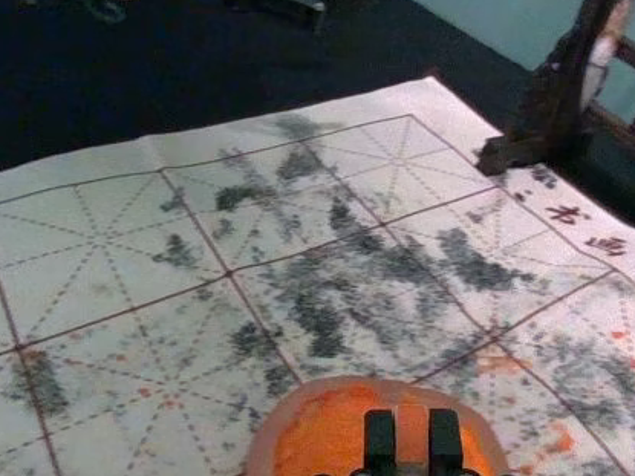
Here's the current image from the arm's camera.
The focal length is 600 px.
the spot at <291, 123> or the dish at <311, 435> nearer to camera
Answer: dish at <311, 435>
the spot at <421, 308> or the spot at <609, 118> nearer to camera
Answer: spot at <421, 308>
How far off is the spot at <247, 175> from whoever took this picture? [cm] Number only.
Answer: 38.8
What distance is the spot at <155, 167> from the camera at? [cm] Number only.
Answer: 38.3
Checking: how far is the dish at <311, 435> from the spot at <430, 143>? [cm] Number only.
Answer: 26.5
What is the Euclidean distance between the spot at <247, 175> and the spot at <291, 123>? [cm] Number only.
Answer: 7.2
Find the distance between the spot at <158, 118> and the camera. [cm] Number only.
Answer: 42.6
Work out how far the spot at <430, 143> is from the camera's viewpoint. [cm] Number only.
Answer: 43.5
